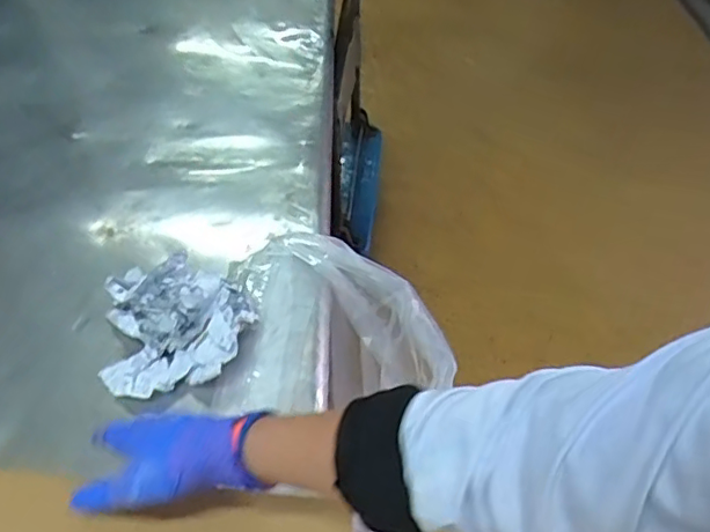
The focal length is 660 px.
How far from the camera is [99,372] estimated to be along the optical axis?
0.70 m

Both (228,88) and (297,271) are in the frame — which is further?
(228,88)

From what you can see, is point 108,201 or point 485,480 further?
point 108,201

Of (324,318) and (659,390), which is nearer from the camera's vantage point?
(659,390)

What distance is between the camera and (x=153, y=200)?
869 mm

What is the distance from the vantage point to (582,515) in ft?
1.03

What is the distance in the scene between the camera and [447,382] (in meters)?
0.77

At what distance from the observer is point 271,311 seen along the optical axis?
74.3 cm

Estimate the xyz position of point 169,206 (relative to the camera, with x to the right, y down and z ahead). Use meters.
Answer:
(-0.242, -0.078, 0.866)

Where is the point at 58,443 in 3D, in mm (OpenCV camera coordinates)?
(-285, 171, 642)

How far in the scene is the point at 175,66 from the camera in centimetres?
108.9

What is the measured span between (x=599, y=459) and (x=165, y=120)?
847 millimetres

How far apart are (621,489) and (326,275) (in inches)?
21.16

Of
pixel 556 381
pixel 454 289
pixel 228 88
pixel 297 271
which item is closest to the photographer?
pixel 556 381

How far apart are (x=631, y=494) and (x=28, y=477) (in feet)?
1.54

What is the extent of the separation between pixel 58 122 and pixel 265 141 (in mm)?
304

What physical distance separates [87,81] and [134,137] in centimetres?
23.4

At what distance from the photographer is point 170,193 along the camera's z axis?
2.874 feet

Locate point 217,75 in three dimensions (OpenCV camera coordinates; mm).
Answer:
(-218, -302, 1047)

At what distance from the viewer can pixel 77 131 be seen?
3.160 ft

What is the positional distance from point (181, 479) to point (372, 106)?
2010mm

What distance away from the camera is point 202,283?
729 millimetres

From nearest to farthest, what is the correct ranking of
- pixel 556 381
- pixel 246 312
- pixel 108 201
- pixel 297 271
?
pixel 556 381 → pixel 246 312 → pixel 297 271 → pixel 108 201
